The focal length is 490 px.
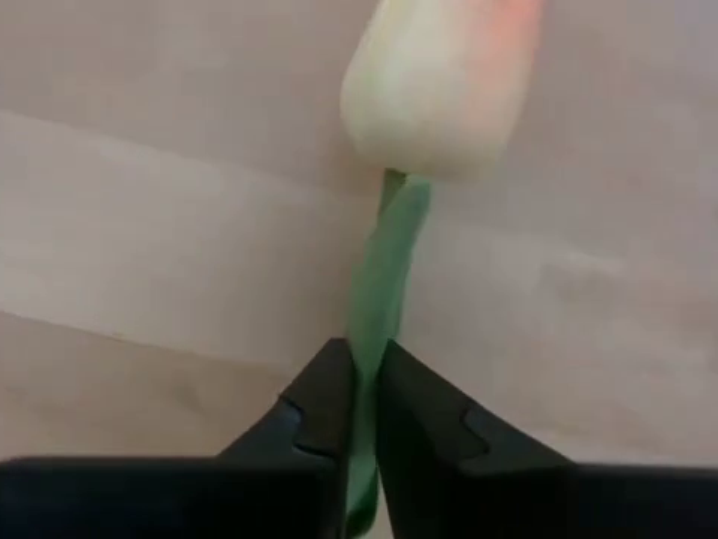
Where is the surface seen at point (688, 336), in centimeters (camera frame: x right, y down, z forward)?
(8.3, 1.7, 12.8)

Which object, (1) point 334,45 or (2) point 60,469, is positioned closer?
(2) point 60,469

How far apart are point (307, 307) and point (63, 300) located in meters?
0.057

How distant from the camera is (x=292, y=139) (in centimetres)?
11.2

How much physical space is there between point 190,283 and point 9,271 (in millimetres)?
42

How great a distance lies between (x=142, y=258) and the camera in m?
0.109

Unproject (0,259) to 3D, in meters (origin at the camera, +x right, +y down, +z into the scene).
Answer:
(-0.083, -0.002, 0.105)

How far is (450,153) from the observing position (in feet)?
0.302

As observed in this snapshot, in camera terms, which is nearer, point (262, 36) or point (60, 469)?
point (60, 469)

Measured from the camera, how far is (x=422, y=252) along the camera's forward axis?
4.64 inches

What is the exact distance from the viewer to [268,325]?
11.4 cm

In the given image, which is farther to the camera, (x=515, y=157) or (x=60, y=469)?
(x=515, y=157)

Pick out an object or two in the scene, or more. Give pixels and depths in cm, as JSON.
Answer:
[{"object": "cream-peach tulip", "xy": [445, 83], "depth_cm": 8.6}]

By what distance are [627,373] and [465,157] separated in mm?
75

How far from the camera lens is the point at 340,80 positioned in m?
0.113

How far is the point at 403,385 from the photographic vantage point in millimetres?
81

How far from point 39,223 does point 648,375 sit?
153 millimetres

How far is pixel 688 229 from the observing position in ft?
0.414
